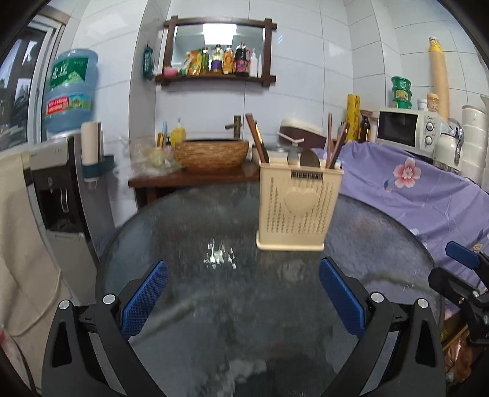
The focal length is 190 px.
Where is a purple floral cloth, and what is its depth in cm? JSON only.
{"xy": [381, 183], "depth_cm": 74.2}
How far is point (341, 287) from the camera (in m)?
0.078
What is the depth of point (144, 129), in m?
0.897
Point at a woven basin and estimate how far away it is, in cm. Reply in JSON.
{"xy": [204, 153], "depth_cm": 78.9}
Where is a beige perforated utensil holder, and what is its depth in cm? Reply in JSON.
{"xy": [298, 197], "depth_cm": 29.5}
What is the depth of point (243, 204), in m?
0.537
